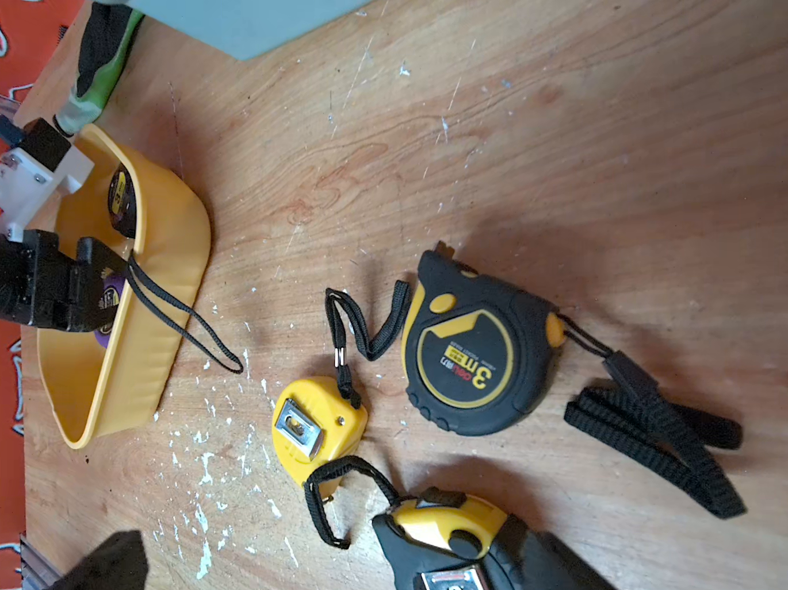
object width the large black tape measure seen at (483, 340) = 0.060 metres
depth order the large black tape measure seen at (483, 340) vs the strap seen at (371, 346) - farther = the strap
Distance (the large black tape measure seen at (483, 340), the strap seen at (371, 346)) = 0.078 metres
